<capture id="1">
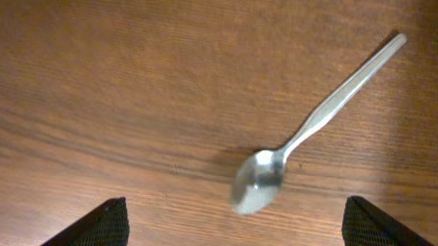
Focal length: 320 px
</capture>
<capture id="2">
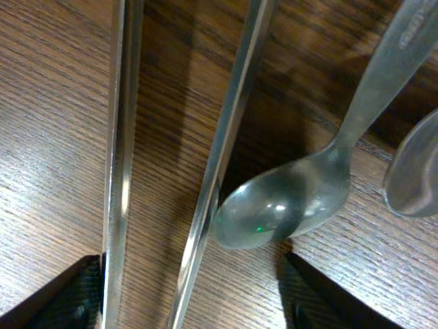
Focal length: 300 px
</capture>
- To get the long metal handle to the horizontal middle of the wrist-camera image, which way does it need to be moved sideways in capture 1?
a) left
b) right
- a) left
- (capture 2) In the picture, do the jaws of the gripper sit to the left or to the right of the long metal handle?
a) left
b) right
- b) right
